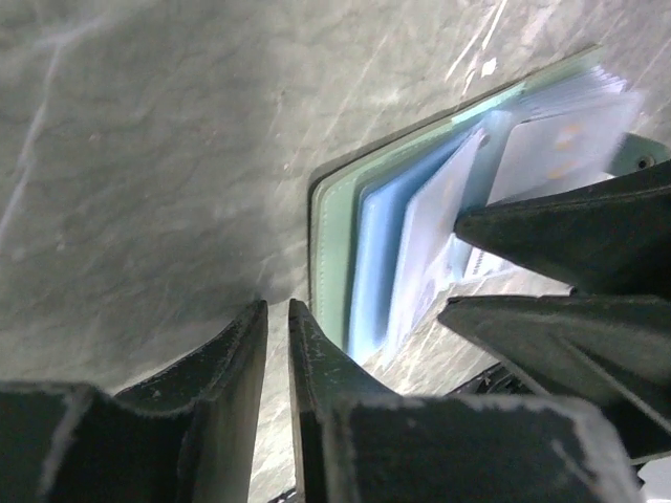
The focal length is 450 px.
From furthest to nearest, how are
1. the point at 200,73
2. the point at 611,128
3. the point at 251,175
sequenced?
the point at 611,128 > the point at 251,175 > the point at 200,73

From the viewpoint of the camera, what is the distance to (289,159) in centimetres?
12.0

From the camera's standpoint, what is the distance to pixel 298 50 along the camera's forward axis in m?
0.103

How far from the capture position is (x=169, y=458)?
1.92 inches

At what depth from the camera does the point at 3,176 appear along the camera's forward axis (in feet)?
0.246

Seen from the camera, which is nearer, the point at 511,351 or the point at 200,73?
the point at 200,73

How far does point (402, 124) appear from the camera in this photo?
144 millimetres

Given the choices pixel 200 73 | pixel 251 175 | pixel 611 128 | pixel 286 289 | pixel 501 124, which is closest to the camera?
pixel 200 73

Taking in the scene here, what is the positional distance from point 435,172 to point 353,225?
3.7 cm

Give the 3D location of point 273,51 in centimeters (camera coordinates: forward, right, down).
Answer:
(9.9, -1.4, -4.4)

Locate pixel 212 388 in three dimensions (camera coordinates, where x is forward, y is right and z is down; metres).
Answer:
(0.076, -0.021, 0.023)

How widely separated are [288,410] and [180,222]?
0.132 meters

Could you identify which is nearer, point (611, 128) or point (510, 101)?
point (510, 101)

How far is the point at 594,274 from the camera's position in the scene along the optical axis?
0.198 meters

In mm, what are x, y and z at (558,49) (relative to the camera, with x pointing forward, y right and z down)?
(183, 86, -78)

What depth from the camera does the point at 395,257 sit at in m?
0.173

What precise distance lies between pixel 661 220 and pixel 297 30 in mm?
150

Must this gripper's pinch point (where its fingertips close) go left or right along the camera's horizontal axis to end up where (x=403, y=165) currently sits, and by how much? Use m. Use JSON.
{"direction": "right", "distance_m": 0.043}

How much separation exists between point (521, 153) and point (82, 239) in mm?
162

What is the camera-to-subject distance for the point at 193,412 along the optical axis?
0.059m

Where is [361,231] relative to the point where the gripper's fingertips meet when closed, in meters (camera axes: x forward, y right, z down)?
(0.005, 0.029, -0.025)

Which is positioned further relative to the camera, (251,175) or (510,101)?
(510,101)

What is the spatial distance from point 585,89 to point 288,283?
0.487 ft

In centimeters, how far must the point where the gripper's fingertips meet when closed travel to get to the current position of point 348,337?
5.6

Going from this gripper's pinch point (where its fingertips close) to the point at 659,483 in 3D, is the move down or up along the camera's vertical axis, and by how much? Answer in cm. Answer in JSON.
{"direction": "down", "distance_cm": 18.8}

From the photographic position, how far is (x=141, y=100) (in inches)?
3.33

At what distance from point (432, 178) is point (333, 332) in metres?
0.071
